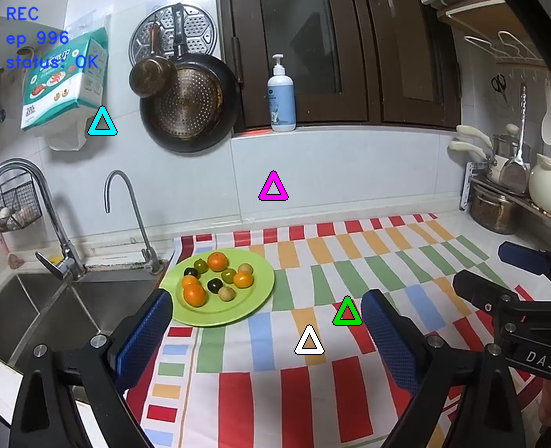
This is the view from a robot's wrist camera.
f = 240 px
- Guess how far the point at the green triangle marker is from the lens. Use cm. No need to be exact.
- 36 cm
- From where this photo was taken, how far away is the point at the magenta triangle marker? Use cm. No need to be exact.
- 57 cm
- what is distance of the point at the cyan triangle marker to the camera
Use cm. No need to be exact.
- 44 cm
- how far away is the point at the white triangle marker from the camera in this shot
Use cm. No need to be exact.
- 32 cm
